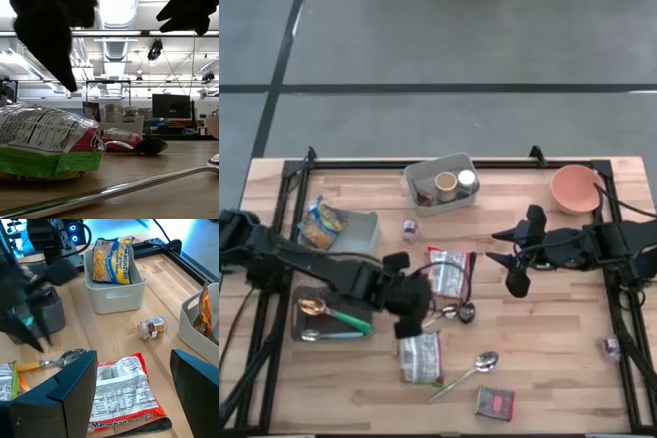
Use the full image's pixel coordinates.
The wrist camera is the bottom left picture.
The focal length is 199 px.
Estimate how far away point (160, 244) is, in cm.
68.5
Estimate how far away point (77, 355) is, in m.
0.39
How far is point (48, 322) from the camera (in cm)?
42.0
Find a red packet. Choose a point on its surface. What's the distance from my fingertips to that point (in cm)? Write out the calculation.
Where the fingertips would meet: at (138, 361), depth ≈ 10.9 cm
Red packet: at (132, 370), depth ≈ 34.0 cm
Forward = object depth − fingertip depth = 34.0 − 10.9 = 23.1 cm
Right of the fingertips ≈ 1.3 cm
Down from the fingertips ≈ 5.6 cm
Total distance = √(forward² + right² + down²) = √(23.1² + 1.3² + 5.6²) = 23.8 cm
